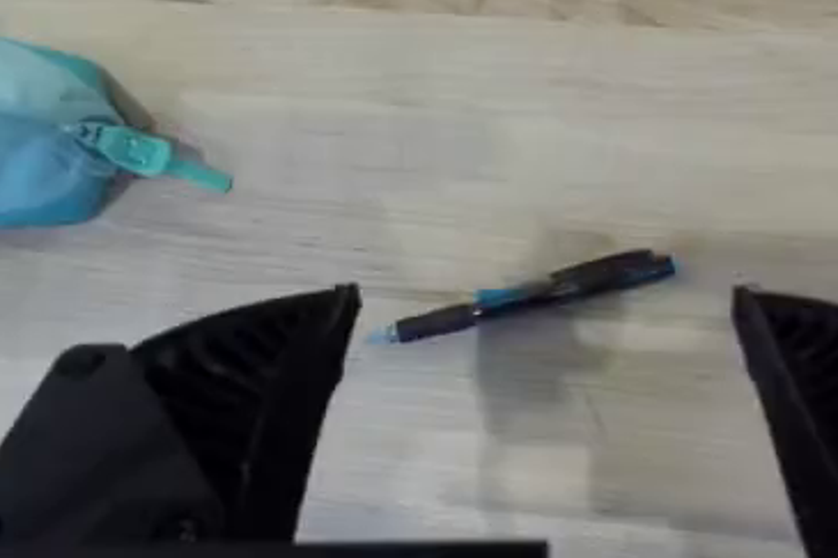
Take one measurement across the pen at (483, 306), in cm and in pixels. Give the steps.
True size: about 14.2 cm
Edge pixels: (372, 334), (670, 259)
Size in pixels = sqrt((670 - 372)^2 + (334 - 259)^2) = 307 px
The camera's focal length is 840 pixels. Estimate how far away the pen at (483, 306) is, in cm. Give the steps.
Depth = focal length * true size / size in pixels = 840 * 14.2 / 307 = 38.9 cm
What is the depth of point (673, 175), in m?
0.384
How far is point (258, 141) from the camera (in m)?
0.403
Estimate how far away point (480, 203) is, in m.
0.392
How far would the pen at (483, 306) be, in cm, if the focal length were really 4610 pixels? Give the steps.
Depth = focal length * true size / size in pixels = 4610 * 14.2 / 307 = 213.2 cm
